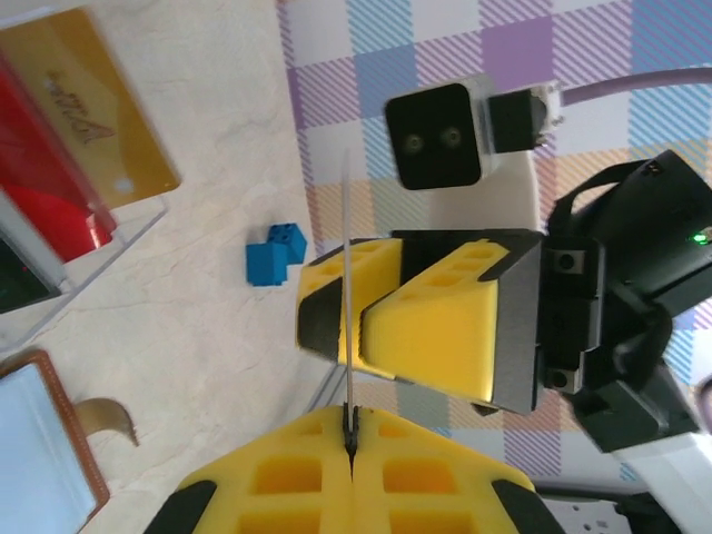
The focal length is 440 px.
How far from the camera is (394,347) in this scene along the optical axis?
11.7 centimetres

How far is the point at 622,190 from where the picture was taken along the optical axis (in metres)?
0.213

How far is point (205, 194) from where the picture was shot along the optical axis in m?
0.386

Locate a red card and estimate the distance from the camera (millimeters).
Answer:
(45, 167), 180 millimeters

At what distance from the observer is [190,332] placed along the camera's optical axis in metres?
0.356

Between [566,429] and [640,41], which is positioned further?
[566,429]

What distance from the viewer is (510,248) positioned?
14.4cm

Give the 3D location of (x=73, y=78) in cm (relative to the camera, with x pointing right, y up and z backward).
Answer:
(-12.1, 8.3, -18.9)

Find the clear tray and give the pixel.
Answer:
(122,236)

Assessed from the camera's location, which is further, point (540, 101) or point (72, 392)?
point (72, 392)

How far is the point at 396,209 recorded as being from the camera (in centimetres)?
67.6

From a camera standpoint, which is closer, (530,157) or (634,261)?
(530,157)

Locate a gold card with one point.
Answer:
(95,100)

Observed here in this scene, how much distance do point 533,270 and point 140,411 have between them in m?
0.274

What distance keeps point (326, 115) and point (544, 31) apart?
0.313 m

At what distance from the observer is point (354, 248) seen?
179mm

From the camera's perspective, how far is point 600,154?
1.893 feet

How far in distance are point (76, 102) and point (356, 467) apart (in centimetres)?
20.7

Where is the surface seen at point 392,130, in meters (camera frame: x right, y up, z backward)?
(0.018, 0.060, -0.190)

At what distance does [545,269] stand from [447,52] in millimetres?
522
